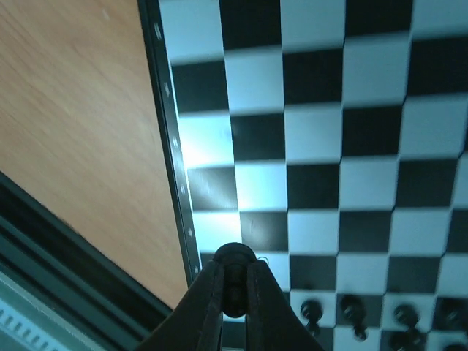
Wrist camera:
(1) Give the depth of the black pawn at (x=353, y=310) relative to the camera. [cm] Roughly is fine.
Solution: 19cm
